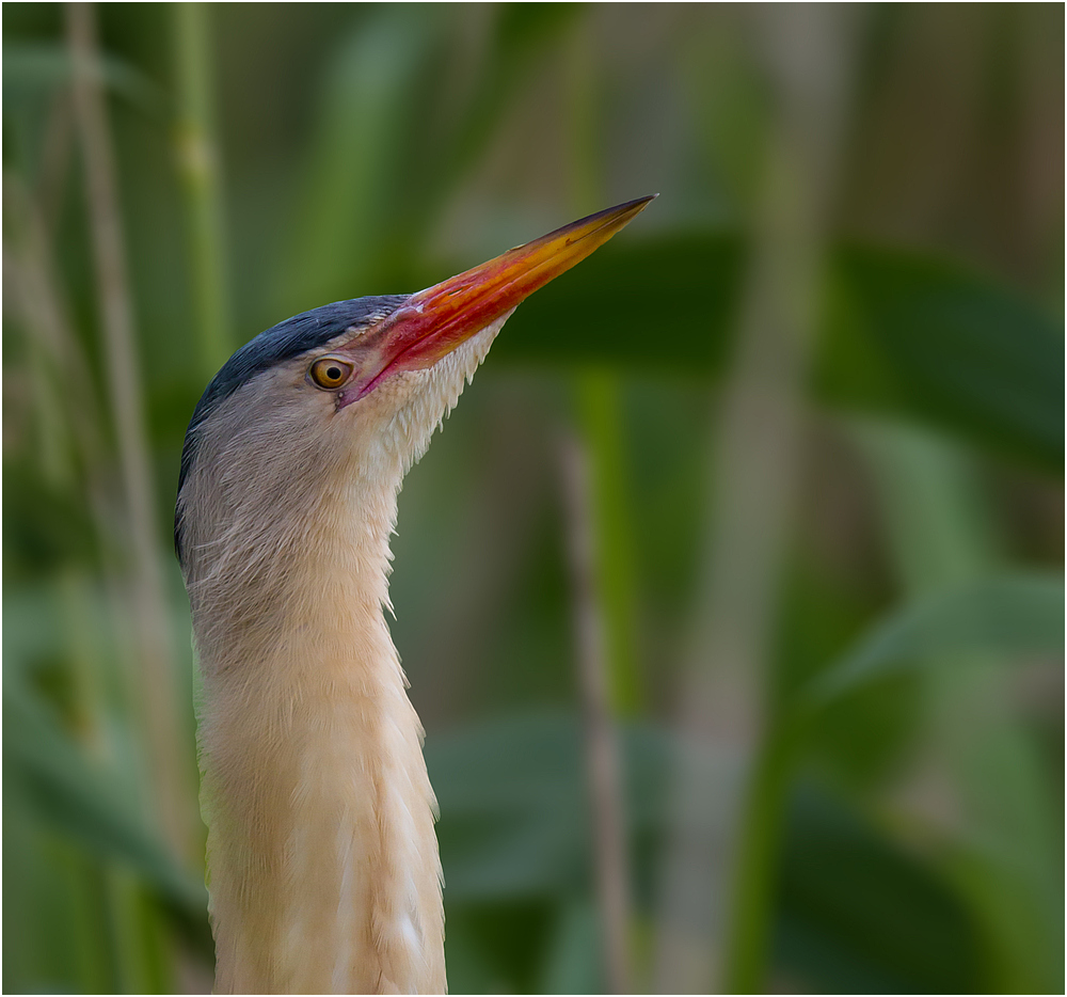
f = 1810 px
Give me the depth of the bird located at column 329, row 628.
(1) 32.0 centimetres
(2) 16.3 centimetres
(1)
